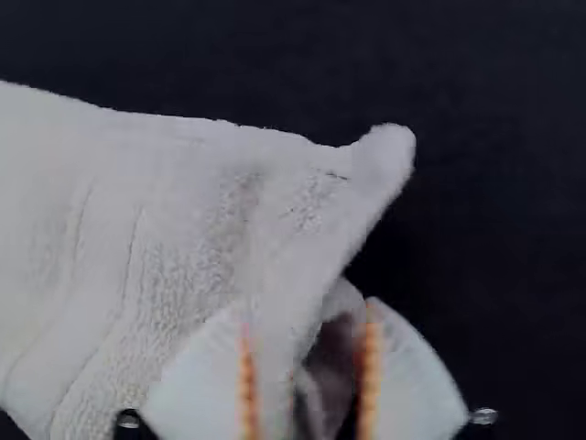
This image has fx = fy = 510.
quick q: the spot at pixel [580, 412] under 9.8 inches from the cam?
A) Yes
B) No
A

